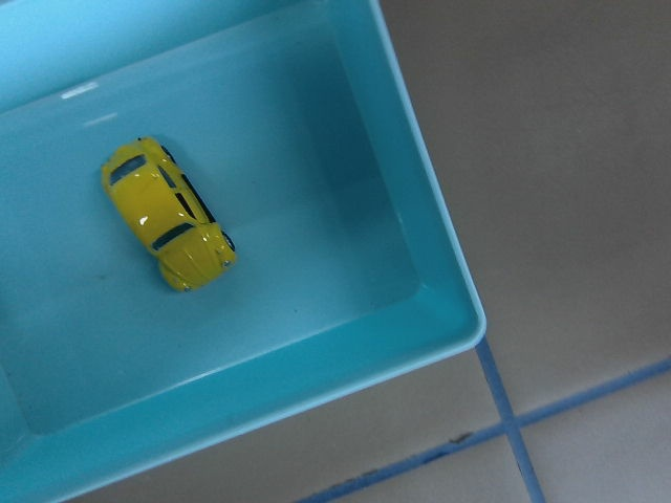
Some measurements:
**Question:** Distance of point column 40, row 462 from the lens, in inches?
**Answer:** 12.2 inches.

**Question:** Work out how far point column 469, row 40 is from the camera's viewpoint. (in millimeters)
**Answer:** 341 millimeters.

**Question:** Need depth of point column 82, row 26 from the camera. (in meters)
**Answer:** 0.271 meters.

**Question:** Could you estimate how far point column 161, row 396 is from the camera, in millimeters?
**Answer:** 345 millimeters.

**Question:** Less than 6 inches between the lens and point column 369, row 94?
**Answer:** No.

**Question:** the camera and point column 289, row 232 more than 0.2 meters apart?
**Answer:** Yes.

